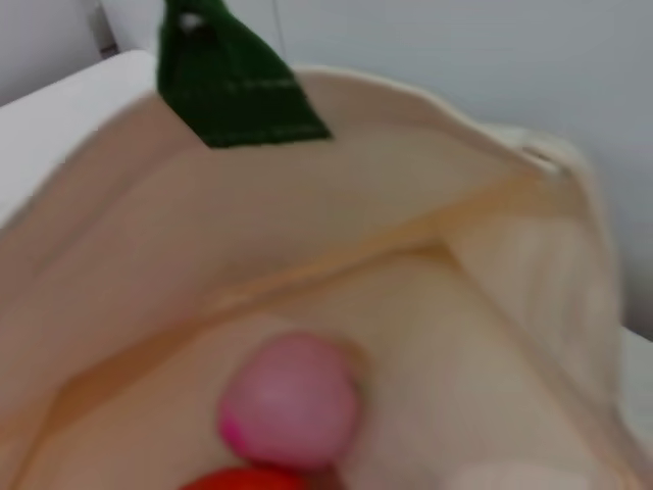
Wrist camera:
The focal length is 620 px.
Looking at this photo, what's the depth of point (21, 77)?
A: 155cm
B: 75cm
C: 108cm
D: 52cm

B

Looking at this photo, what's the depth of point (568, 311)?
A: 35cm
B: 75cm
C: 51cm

A

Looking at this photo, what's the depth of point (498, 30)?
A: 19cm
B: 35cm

B

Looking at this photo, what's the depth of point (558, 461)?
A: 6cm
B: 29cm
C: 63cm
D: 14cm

B

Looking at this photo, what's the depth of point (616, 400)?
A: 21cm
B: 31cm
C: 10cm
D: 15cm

B

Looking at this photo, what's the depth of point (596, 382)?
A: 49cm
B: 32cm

B

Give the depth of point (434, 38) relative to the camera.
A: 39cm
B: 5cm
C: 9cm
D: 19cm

A

